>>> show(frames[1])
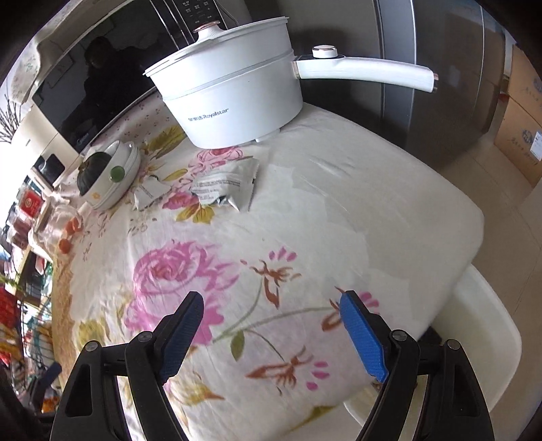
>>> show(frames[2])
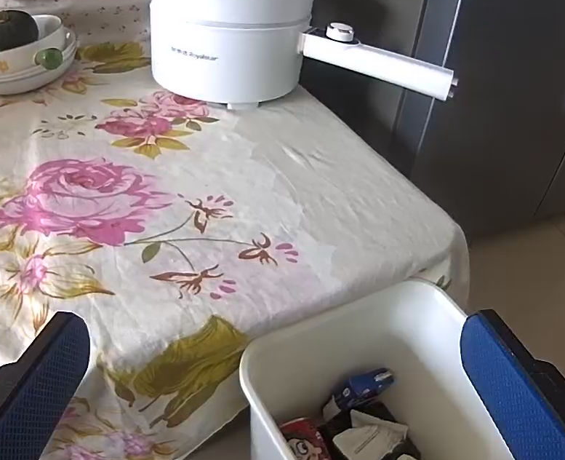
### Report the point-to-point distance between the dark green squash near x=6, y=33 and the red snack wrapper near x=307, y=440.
65.2 cm

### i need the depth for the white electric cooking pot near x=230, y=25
48.2 cm

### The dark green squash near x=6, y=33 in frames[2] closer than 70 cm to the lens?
Yes

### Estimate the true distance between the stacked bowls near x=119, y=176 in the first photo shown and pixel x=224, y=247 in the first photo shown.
24.8 cm

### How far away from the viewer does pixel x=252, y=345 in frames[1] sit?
16.1 cm

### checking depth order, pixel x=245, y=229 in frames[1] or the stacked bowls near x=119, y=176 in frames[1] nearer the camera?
Pixel x=245, y=229 in frames[1]

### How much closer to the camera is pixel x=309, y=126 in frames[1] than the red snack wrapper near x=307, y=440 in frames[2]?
18.6 cm

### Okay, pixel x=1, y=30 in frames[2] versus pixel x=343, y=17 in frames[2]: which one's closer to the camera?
Pixel x=1, y=30 in frames[2]

